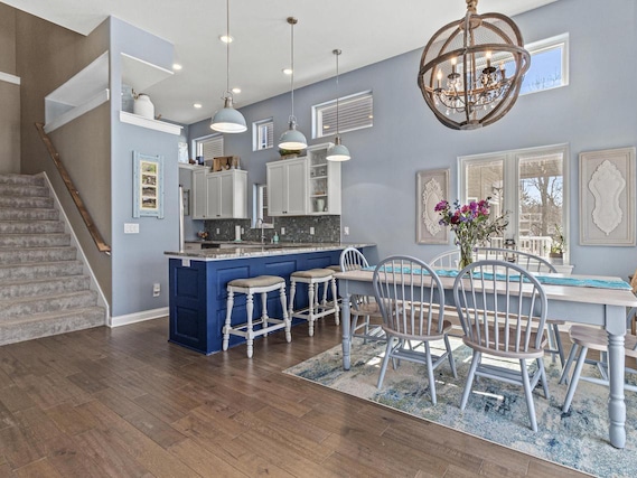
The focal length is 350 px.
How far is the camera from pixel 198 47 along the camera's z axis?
500cm

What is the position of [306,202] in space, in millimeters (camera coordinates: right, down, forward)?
(-204, -613, 5882)

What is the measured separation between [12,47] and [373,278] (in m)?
8.46

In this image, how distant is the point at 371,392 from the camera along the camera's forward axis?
2.50m

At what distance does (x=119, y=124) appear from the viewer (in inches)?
169

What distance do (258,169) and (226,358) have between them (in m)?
4.60

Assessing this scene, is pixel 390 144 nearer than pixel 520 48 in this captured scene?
No

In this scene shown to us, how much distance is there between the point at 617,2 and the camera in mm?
3638

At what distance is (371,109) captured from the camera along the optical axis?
555 centimetres

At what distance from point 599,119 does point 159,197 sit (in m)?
5.26

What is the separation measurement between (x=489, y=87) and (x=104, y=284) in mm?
4569

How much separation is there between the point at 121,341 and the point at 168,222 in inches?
69.6

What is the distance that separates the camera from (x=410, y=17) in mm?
4250

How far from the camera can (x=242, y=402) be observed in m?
2.39

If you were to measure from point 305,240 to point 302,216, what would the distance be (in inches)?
16.9

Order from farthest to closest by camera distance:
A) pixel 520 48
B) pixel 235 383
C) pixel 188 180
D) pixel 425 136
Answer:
pixel 188 180 → pixel 425 136 → pixel 235 383 → pixel 520 48

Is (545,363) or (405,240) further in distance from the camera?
(405,240)

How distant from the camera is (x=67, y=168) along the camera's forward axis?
5193mm

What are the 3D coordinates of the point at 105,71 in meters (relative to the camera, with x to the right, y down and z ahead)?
(-2.86, -2.26, 4.79)

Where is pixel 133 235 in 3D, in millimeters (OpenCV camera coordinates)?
(-2321, -42, 4471)

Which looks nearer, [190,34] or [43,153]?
[190,34]

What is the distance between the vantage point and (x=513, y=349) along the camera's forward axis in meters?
2.05

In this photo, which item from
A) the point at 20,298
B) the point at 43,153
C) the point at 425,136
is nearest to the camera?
the point at 20,298
